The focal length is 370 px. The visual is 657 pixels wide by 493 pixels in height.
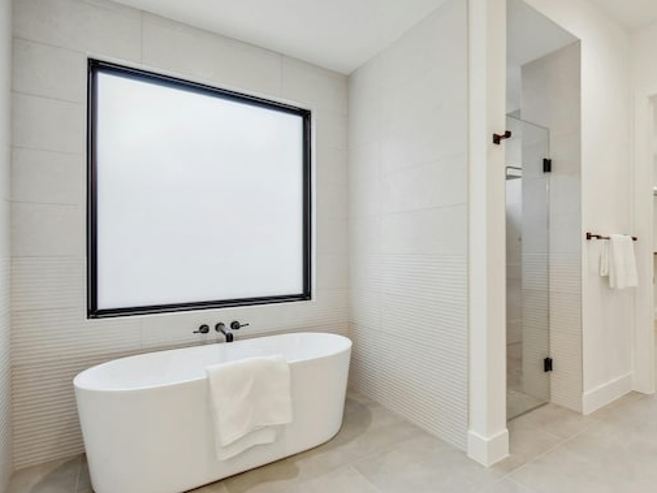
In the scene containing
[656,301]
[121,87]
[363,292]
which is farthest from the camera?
[656,301]

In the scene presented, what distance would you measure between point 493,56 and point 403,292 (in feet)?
4.89

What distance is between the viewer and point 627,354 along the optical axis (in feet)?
8.92

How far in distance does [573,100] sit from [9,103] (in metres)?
3.38

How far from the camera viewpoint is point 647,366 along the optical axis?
2657 mm

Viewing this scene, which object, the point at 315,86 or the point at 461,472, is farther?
the point at 315,86

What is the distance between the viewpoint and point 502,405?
1951mm

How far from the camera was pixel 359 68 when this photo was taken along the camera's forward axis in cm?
296

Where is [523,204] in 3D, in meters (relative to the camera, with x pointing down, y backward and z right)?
(-0.31, -2.65, 1.45)

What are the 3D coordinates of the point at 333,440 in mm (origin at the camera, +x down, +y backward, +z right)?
(1172, -2193, 37)

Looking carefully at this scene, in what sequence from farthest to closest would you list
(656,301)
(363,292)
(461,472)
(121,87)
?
(656,301), (363,292), (121,87), (461,472)

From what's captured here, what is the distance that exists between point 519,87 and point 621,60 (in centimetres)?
71

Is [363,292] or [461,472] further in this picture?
[363,292]

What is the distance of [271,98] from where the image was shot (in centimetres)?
280

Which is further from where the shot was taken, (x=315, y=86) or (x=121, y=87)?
(x=315, y=86)

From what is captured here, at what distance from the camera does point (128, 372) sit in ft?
7.01

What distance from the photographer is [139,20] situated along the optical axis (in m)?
2.35

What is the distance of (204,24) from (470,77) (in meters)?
1.73

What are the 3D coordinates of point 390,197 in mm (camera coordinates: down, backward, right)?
(-355, -2635, 458)

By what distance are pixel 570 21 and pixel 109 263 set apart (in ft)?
10.9

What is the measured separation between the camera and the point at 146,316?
2.33 metres

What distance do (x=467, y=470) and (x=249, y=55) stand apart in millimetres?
2952

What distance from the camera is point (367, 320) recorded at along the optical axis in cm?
287
